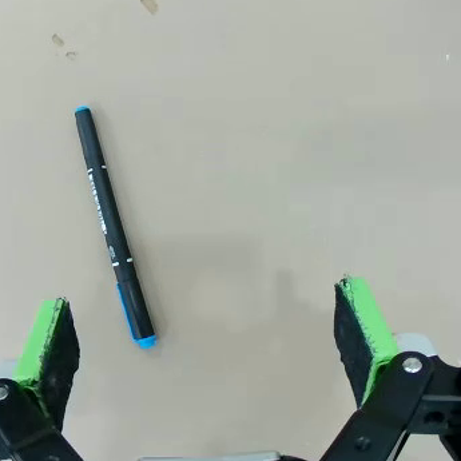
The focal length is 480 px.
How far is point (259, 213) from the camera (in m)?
0.241
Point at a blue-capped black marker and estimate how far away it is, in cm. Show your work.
Location: (131, 294)
Opposite edges: (77, 108), (146, 347)
Size in the image = √((146 − 77)² + (347 − 108)²) = 249 px
True size ≈ 13.0 cm
Depth = focal length × true size / size in the image = 480 × 13.0 / 249 = 25.1 cm
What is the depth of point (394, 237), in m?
0.229
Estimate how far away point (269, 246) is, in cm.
23.9
